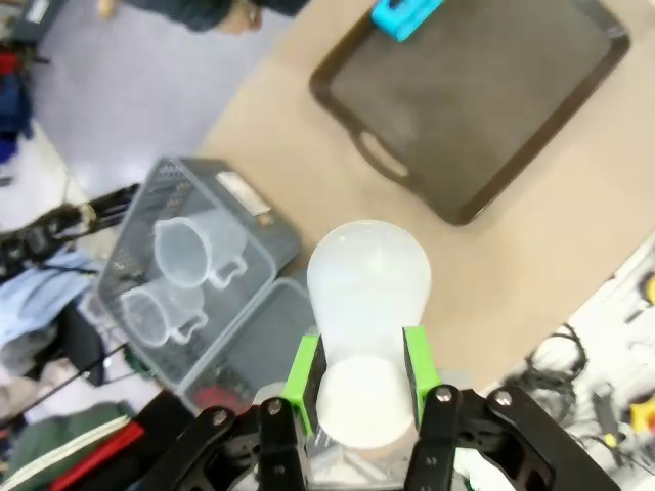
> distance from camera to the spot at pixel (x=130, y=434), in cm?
around 113.7 cm
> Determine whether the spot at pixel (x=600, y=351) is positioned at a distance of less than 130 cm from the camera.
yes
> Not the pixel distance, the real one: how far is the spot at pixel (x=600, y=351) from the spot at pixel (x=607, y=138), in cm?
around 44.0 cm
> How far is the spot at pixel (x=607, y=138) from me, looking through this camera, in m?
around 0.393 m
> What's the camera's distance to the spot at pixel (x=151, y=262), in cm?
around 64.1 cm
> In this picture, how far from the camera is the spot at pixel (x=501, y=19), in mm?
around 390 mm
